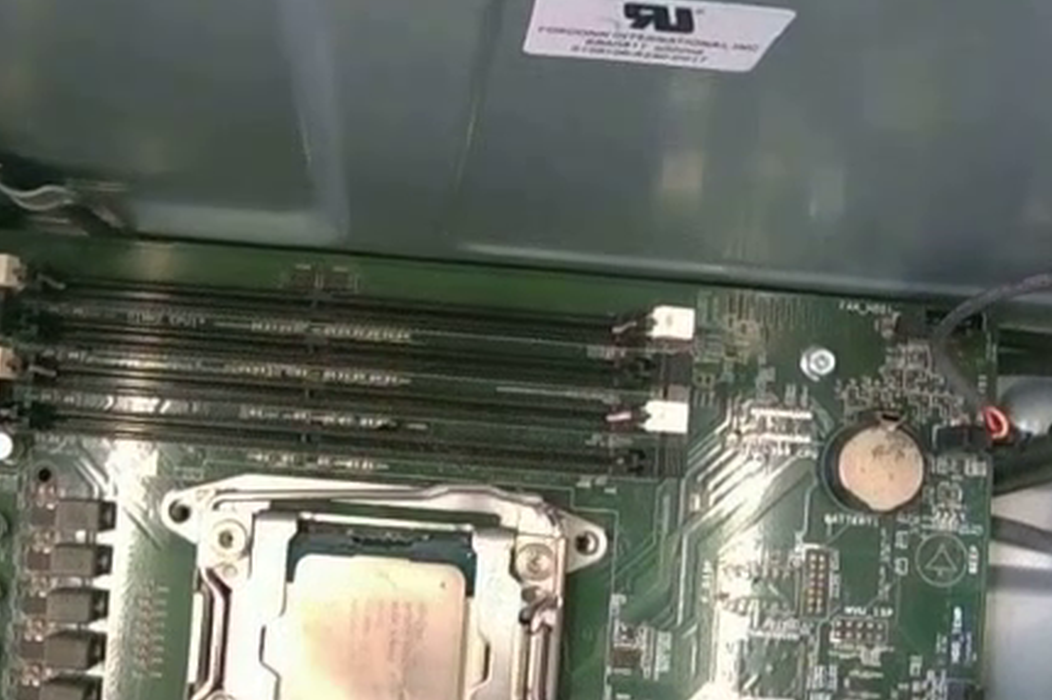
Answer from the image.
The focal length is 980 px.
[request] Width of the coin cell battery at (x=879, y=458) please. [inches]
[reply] 0.9 inches.
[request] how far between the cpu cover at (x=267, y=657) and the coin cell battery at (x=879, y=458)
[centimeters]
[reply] 14.6 centimeters.
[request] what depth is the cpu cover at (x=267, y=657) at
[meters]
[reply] 0.217 meters.
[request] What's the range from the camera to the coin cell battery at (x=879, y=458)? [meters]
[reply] 0.222 meters.
